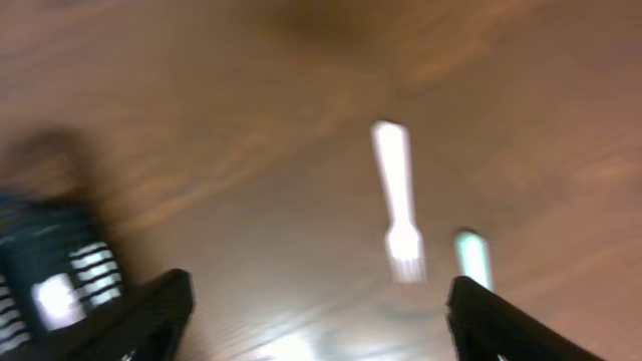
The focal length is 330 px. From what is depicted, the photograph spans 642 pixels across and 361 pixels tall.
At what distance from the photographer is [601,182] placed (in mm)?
327

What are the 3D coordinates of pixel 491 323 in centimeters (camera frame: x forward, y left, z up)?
(7.3, -3.9, -3.3)

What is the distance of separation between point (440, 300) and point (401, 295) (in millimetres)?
40

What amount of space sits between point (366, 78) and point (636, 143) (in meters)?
0.281

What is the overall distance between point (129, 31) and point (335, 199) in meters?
0.273

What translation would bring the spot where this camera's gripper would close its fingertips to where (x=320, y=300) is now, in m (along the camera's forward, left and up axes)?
(0.235, -0.003, -0.088)

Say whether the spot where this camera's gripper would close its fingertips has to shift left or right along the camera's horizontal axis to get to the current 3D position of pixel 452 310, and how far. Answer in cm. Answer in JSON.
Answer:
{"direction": "right", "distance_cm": 3.9}

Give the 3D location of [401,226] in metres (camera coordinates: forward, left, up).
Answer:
(0.329, -0.085, -0.048)

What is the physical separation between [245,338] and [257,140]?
0.202m

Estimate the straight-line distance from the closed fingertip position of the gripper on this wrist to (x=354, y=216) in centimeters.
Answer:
23.8

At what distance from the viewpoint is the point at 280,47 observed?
0.331 m

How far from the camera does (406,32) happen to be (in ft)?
1.082

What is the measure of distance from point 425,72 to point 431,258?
0.188 metres

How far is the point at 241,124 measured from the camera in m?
0.331

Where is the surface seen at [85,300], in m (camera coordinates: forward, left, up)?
(0.318, 0.230, -0.120)

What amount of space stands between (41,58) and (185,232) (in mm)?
233

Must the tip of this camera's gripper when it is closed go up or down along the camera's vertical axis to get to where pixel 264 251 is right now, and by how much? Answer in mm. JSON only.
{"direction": "down", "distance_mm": 38}

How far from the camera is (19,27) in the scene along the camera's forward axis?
0.333m

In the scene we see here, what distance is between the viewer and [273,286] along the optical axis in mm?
330

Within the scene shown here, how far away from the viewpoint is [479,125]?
1.078 feet

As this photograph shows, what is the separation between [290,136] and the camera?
1.085ft

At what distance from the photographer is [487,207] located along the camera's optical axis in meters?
0.328
